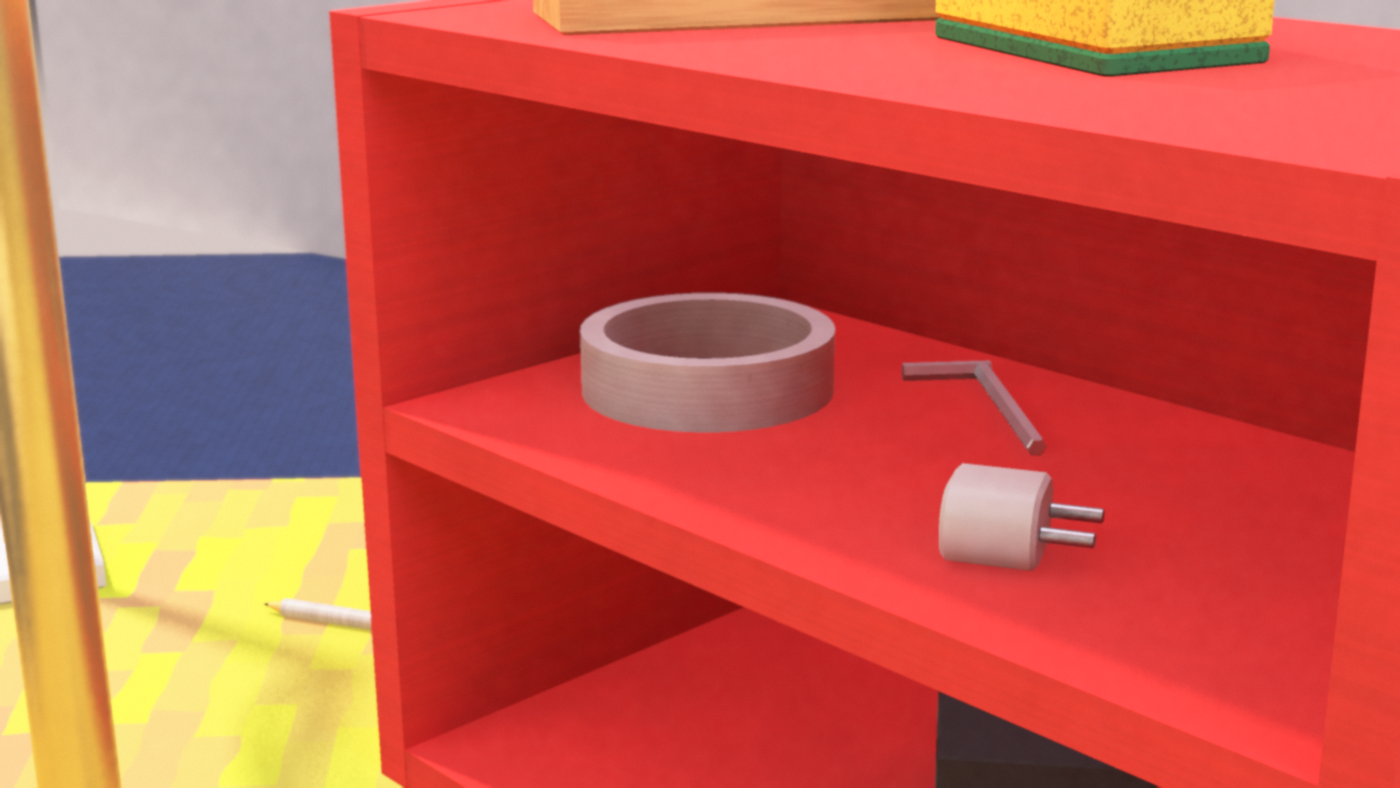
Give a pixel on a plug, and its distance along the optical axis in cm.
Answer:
[1006, 518], 52.5 cm

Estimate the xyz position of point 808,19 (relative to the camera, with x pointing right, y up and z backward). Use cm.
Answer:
(3.5, 12.0, -59.9)

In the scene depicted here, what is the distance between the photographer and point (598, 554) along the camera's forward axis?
767 millimetres

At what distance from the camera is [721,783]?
69.4 centimetres

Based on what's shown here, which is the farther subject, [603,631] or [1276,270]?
[603,631]

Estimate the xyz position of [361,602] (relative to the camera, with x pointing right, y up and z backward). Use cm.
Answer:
(-16.0, -9.8, -88.6)

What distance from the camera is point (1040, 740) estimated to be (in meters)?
0.636

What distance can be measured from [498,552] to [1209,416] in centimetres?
27.2

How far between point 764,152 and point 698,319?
3.82 inches

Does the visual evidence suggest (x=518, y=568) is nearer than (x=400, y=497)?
No

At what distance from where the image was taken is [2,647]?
0.843 metres

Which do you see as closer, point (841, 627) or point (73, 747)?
point (841, 627)

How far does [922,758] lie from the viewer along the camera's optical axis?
2.331ft

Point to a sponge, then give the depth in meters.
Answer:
[1114, 32], 0.496 meters

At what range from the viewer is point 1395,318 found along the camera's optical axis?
383mm

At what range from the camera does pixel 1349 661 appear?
1.341 feet

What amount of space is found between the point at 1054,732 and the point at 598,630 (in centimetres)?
32.9

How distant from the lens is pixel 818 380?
2.178 ft

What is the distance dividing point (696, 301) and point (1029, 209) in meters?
0.130
